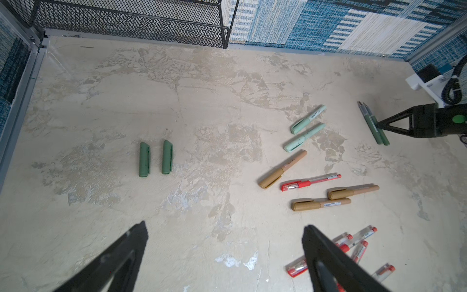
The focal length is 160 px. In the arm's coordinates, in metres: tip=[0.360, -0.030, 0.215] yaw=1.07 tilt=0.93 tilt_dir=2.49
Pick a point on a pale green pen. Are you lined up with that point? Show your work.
Pale green pen: pixel (297, 142)
Spot straight below the gripper: (199, 229)
Error right in the picture: about 0.206 m
Error up in the picture: about 0.158 m
Picture right, in the arm's axes = (cos(yaw), sin(yaw)) = (cos(1.07), sin(1.07)) = (0.480, 0.877)
Picture up, in the arm's axes = (-sin(yaw), cos(yaw)) = (-0.877, 0.480)
Move = error right * picture right + error up * picture up = 0.206 * (0.480, 0.877) + 0.158 * (-0.877, 0.480) = (-0.040, 0.257) m
Goal = tip + move = (0.360, -0.030) + (-0.040, 0.257) = (0.320, 0.227) m
Distance to move = sqrt((-0.040)^2 + 0.257^2) = 0.260 m
Lined up (within 0.02 m)? 0.260 >= 0.02, so no
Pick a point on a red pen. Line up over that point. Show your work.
Red pen: pixel (295, 185)
Spot straight below the gripper: (199, 229)
Error right in the picture: about 0.186 m
Error up in the picture: about 0.071 m
Picture right, in the arm's axes = (cos(yaw), sin(yaw)) = (cos(1.07), sin(1.07)) = (0.480, 0.877)
Picture up, in the arm's axes = (-sin(yaw), cos(yaw)) = (-0.877, 0.480)
Move = error right * picture right + error up * picture up = 0.186 * (0.480, 0.877) + 0.071 * (-0.877, 0.480) = (0.027, 0.197) m
Goal = tip + move = (0.360, -0.030) + (0.027, 0.197) = (0.387, 0.167) m
Distance to move = sqrt(0.027^2 + 0.197^2) = 0.199 m
Lined up to begin with (within 0.02 m)? 0.199 >= 0.02, so no
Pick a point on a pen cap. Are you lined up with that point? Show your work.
Pen cap: pixel (274, 177)
Spot straight below the gripper: (199, 229)
Error right in the picture: about 0.141 m
Error up in the picture: about 0.084 m
Picture right, in the arm's axes = (cos(yaw), sin(yaw)) = (cos(1.07), sin(1.07)) = (0.480, 0.877)
Picture up, in the arm's axes = (-sin(yaw), cos(yaw)) = (-0.877, 0.480)
Move = error right * picture right + error up * picture up = 0.141 * (0.480, 0.877) + 0.084 * (-0.877, 0.480) = (-0.006, 0.164) m
Goal = tip + move = (0.360, -0.030) + (-0.006, 0.164) = (0.354, 0.134) m
Distance to move = sqrt((-0.006)^2 + 0.164^2) = 0.164 m
Lined up (within 0.02 m)? 0.164 >= 0.02, so no
